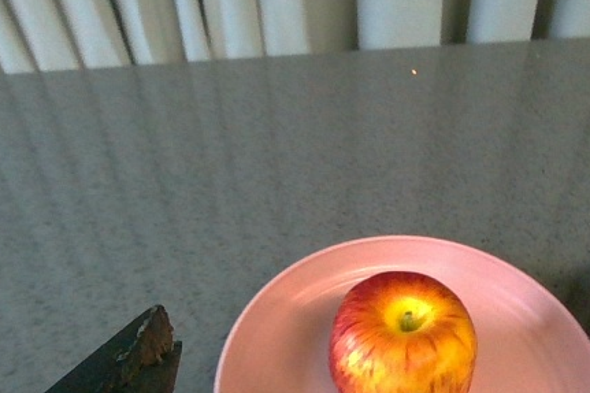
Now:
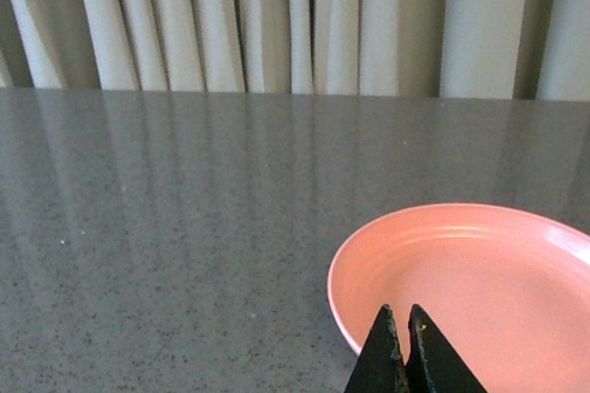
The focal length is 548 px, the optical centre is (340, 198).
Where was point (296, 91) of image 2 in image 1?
[191, 56]
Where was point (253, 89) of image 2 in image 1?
[140, 60]
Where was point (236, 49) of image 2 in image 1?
[110, 16]
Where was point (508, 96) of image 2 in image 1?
[435, 42]
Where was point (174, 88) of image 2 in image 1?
[43, 68]
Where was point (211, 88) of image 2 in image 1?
[89, 64]
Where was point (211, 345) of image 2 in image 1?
out of view
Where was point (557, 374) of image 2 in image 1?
out of view
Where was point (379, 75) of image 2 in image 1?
[286, 32]
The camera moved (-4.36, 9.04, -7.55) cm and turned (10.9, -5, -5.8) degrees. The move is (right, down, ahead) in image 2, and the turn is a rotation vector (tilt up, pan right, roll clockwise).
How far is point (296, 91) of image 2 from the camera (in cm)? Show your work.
Match in image 1: (191, 56)
Lens distortion: small
Corrected for the turn = (191, 56) rotated by (-10.9, 5, 5.8) degrees = (254, 154)
Disparity in y = 154 - 91 = 63 px
Pixels from centre = 154 - 198 = -44 px
Depth = (focal length · move down - pixels from centre · move ahead) / disparity = (548 · 9.04 - (-44) · (-7.55)) / 63 = (4953.92 - 332.2) / 63 = 4621.72 / 63 = 73.4 cm
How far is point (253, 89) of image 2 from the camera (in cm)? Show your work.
Match in image 1: (140, 60)
Lens distortion: small
Corrected for the turn = (140, 60) rotated by (-10.9, 5, 5.8) degrees = (207, 153)
Disparity in y = 153 - 89 = 64 px
Pixels from centre = 153 - 198 = -45 px
Depth = (focal length · move down - pixels from centre · move ahead) / disparity = (548 · 9.04 - (-45) · (-7.55)) / 64 = (4953.92 - 339.75) / 64 = 4614.17 / 64 = 72.1 cm
